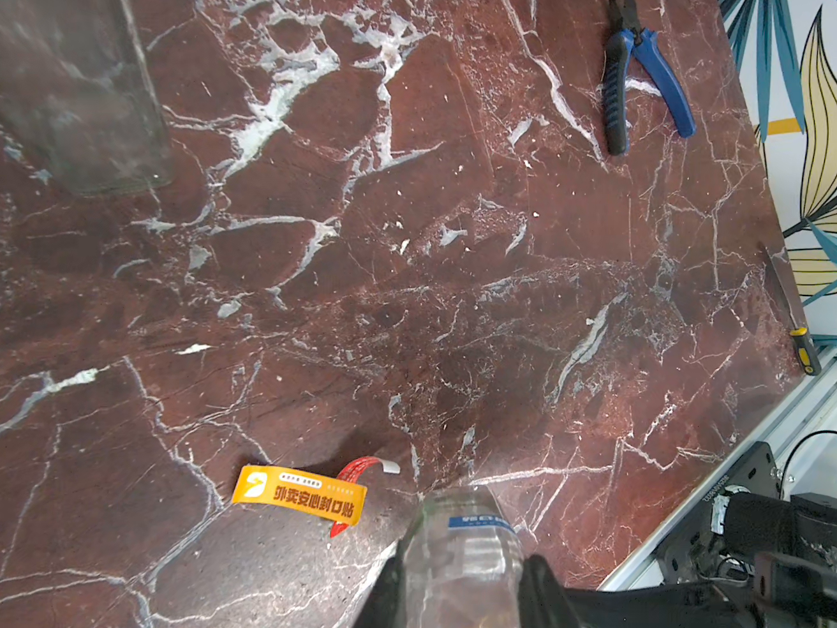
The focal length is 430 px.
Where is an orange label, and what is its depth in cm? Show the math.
Location: (267, 484)
Endpoints: (238, 481), (362, 505)
Apparent size = √((362 − 238)² + (505 − 481)²) = 126 px
Physical size ≈ 7.2 cm
Depth = focal length × physical size ÷ apparent size = 430 × 7.2 ÷ 126 = 24.6 cm
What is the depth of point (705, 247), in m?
0.473
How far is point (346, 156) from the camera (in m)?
0.292
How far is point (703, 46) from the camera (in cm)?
49.6
